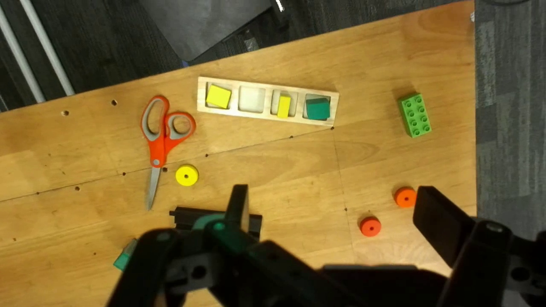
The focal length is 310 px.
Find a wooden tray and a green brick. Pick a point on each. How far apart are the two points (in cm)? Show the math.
Wooden tray: at (264, 114), depth ≈ 48.8 cm
Green brick: at (415, 115), depth ≈ 48.6 cm
Offset across the image ≈ 23.4 cm
Depth offset = 48.8 − 48.6 = 0.2 cm
Distance = √(offset across the image² + depth offset²) = √(23.4² + 0.2²) = 23.4 cm
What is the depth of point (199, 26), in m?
0.835
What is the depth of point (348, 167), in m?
0.533
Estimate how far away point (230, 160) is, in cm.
52.7
